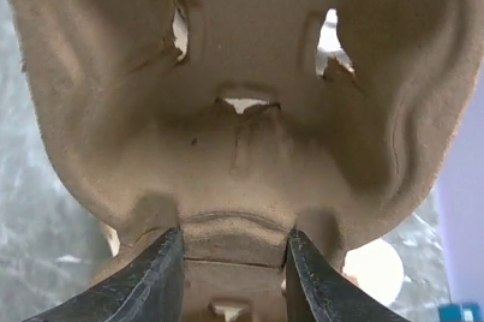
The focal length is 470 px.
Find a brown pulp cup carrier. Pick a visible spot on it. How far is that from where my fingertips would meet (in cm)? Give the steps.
Where the fingertips would meet: pixel (234, 242), depth: about 14.9 cm
Brown pulp cup carrier: pixel (340, 149), depth: about 13.7 cm
Ahead = object depth - fingertip depth = 13.7 - 14.9 = -1.2 cm
Right of the fingertips: about 3.1 cm
Down from the fingertips: about -2.8 cm
Straight-line distance = sqrt(ahead^2 + right^2 + down^2) = sqrt((-1.2)^2 + 3.1^2 + (-2.8)^2) = 4.3 cm
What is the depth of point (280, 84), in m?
0.136
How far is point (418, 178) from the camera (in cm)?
12.0
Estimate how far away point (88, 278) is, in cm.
51.7
